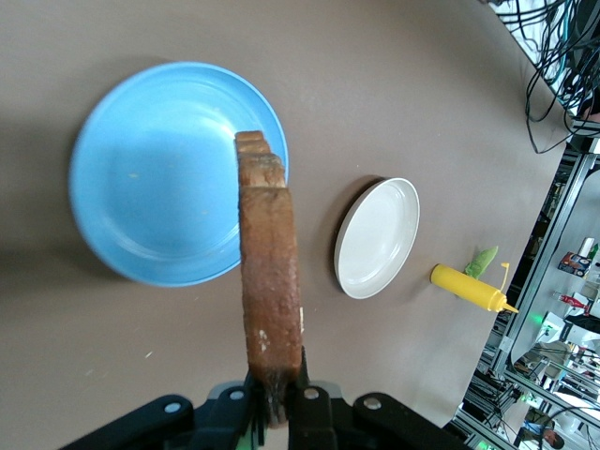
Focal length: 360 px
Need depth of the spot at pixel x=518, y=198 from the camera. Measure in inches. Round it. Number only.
44
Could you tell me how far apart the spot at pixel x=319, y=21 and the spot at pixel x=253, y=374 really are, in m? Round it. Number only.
0.38
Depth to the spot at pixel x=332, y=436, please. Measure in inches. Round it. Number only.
4
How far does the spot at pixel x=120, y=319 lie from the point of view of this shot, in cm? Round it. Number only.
35
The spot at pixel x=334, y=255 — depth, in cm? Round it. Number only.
55
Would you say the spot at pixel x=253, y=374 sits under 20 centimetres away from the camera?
Yes.
